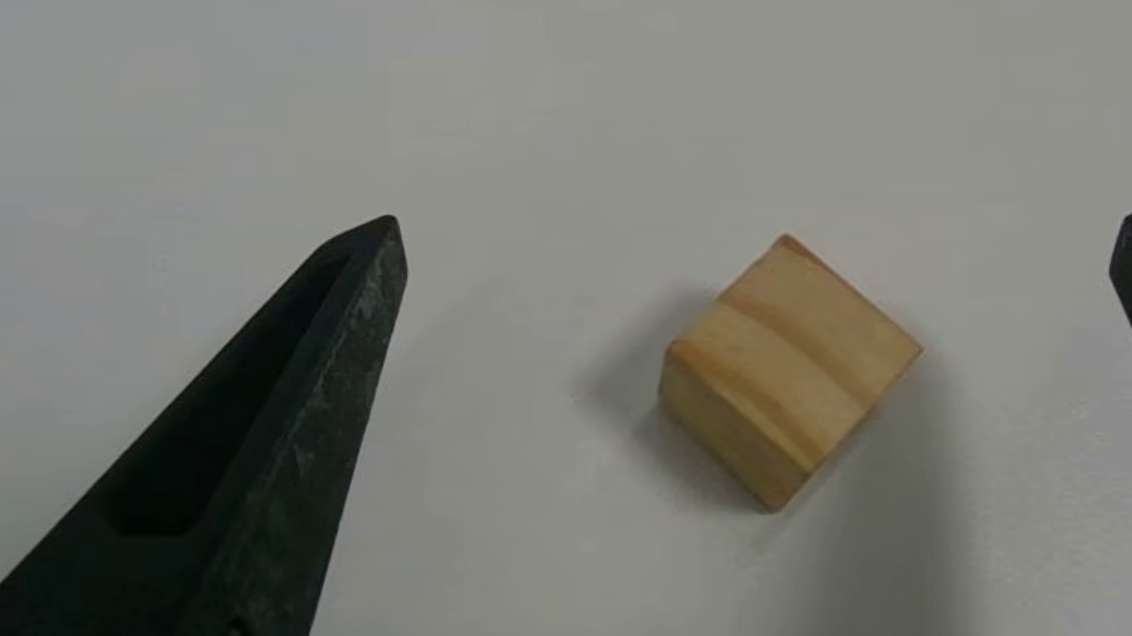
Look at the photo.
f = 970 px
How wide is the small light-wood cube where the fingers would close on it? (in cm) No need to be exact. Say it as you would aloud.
three centimetres

